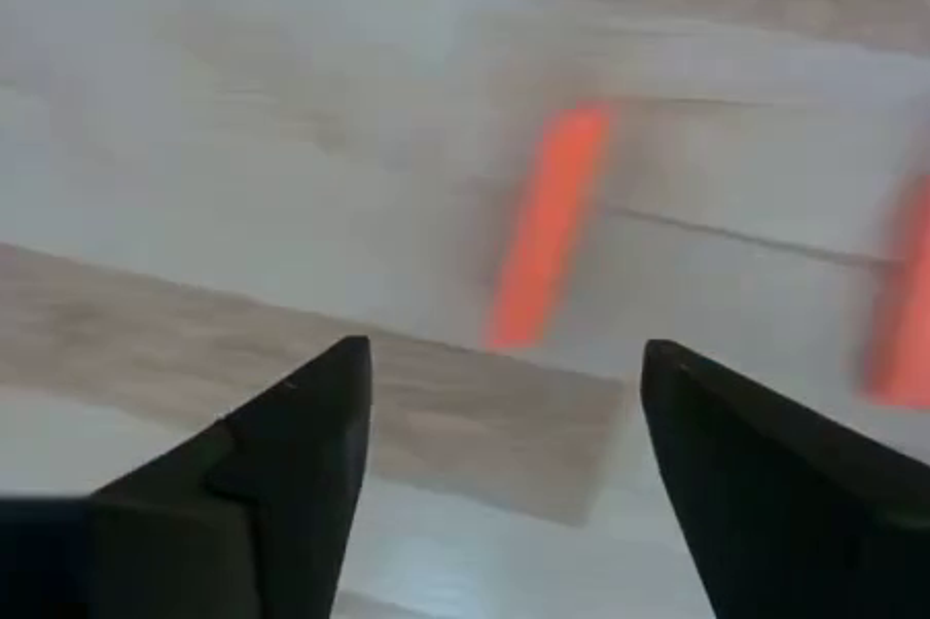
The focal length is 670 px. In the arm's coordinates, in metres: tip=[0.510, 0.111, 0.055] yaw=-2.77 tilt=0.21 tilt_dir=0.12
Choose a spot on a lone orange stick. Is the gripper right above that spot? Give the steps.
Lone orange stick: pixel (548, 223)
Where the gripper would land: (535, 258)
Gap right in the image ≈ 0.002 m
Gap up in the image ≈ 0.009 m
Image right, in the arm's axes = (cos(yaw), sin(yaw)) = (cos(-2.77), sin(-2.77)) = (-0.932, -0.363)
Image up, in the arm's axes = (-sin(yaw), cos(yaw)) = (0.363, -0.932)
Move = gap right × image right + gap up × image up = 0.002 × (-0.932, -0.363) + 0.009 × (0.363, -0.932) = (0.001, -0.009) m
Target = tip + move = (0.510, 0.111) + (0.001, -0.009) = (0.511, 0.102) m
Length of the move = √(0.001² + (-0.009)²) = 0.009 m
Lined up (within 0.02 m)? 0.009 < 0.02, so yes
